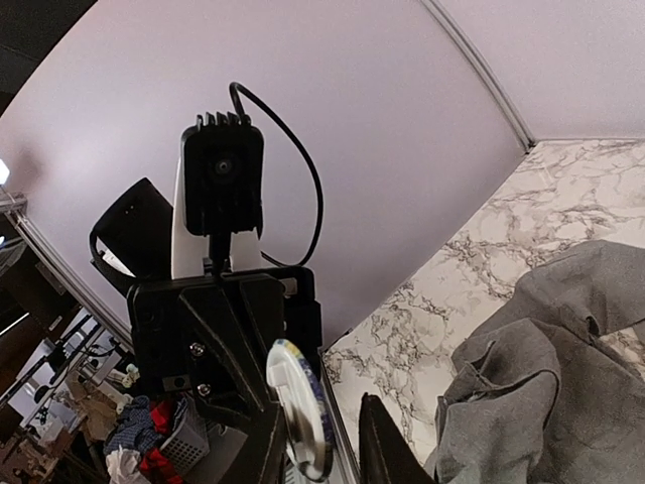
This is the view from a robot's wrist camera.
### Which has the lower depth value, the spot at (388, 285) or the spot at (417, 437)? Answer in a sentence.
The spot at (417, 437) is closer to the camera.

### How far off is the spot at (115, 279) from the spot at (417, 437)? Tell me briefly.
Just about 47.3 cm.

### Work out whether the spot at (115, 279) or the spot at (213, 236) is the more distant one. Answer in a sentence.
The spot at (115, 279) lies farther out.

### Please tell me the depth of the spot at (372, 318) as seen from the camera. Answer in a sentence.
Its depth is about 68.1 cm.

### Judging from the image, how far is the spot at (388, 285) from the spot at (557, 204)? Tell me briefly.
~40.7 cm

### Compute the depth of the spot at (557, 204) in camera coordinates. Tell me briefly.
49.4 cm, roughly.

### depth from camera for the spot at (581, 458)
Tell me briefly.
Estimated at 20.1 cm.

